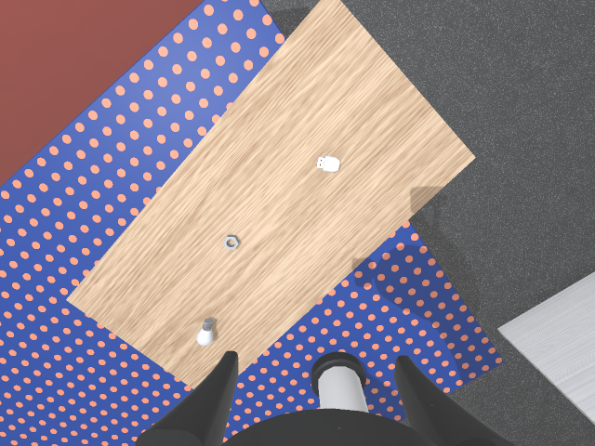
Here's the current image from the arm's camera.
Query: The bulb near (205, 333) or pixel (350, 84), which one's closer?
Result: pixel (350, 84)
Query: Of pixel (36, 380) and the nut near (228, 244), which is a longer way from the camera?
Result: pixel (36, 380)
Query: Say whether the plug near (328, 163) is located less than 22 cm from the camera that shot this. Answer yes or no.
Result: no
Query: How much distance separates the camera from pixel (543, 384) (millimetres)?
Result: 1644 mm
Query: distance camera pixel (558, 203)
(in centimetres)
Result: 137.1 cm
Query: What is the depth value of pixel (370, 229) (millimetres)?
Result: 456 mm
